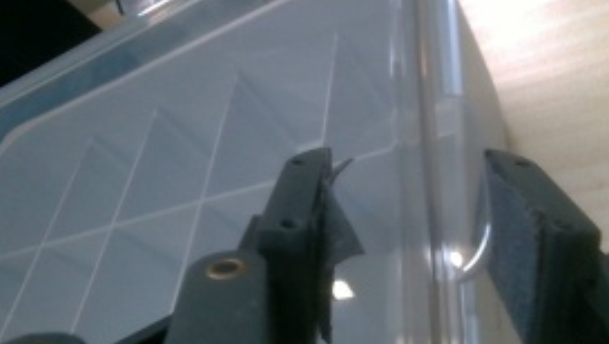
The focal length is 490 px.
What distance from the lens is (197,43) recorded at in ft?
0.85

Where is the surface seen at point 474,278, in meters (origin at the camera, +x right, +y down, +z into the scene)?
(0.033, 0.020, 0.091)

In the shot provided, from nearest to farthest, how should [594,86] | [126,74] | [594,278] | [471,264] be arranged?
[594,278] → [471,264] → [594,86] → [126,74]

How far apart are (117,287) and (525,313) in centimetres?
20.0

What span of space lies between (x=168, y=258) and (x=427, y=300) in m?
0.16

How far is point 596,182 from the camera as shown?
17.8 centimetres

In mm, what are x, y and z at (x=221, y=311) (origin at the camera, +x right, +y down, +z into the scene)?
(-10, 17, 63)

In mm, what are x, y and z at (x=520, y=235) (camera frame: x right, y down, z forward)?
(36, 10, 76)

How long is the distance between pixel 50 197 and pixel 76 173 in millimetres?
21

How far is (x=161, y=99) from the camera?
0.864 ft

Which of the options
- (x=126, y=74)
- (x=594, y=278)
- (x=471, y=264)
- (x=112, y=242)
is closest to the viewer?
(x=594, y=278)

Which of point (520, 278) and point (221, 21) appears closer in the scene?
point (520, 278)

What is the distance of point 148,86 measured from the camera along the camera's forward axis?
0.895 ft

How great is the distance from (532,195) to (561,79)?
160 millimetres

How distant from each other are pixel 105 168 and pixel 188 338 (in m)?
0.23

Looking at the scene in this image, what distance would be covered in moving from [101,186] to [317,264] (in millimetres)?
216

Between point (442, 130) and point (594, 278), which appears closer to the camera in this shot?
point (594, 278)

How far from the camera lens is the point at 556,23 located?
8.84 inches

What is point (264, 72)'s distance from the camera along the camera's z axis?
0.23 m

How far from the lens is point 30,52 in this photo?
4.545 feet

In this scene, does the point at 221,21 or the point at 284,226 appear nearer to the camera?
the point at 284,226

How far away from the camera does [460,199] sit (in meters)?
0.10

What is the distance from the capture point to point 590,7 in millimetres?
217
